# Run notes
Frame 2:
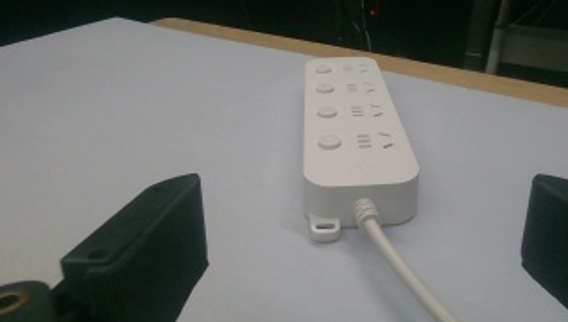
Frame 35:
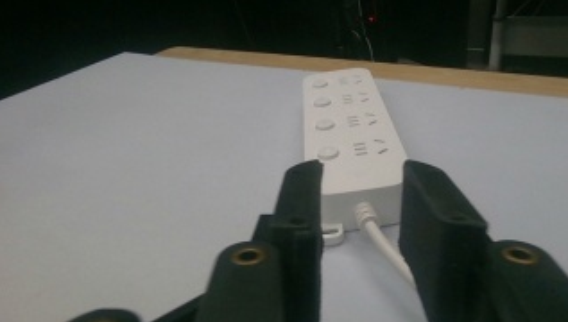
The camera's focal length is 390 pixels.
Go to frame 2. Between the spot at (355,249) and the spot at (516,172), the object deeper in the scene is the spot at (516,172).
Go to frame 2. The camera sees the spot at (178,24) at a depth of 71.3 cm.
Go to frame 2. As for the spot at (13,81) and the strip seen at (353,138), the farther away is the spot at (13,81).
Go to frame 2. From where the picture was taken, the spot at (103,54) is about 53.0 cm away.
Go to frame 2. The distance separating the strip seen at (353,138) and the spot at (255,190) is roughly 7.5 cm.
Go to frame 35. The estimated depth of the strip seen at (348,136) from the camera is 28.0 cm.
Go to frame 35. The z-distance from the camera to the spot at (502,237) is 21.7 cm.
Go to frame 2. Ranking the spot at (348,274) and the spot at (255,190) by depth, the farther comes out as the spot at (255,190).
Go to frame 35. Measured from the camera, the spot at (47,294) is 24.6 cm away.
